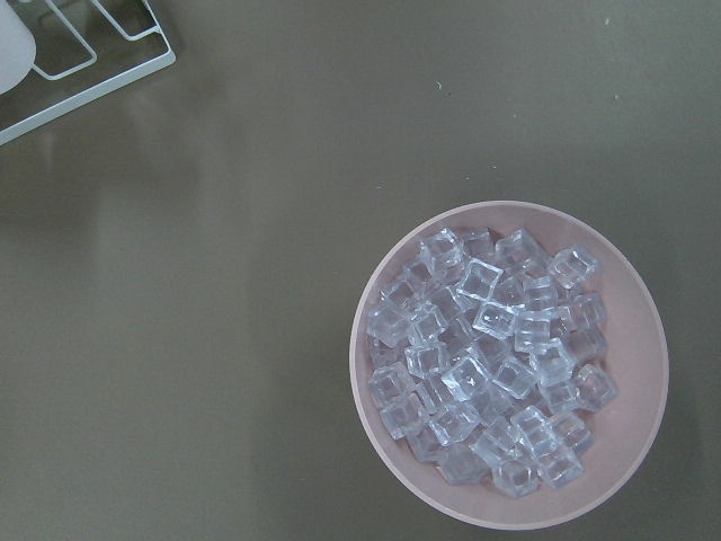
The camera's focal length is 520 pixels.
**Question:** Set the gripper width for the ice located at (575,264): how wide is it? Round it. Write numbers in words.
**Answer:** One inch

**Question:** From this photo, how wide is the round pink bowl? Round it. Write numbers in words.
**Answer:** Eight inches

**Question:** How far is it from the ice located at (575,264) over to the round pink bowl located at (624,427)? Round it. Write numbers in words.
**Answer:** Four inches

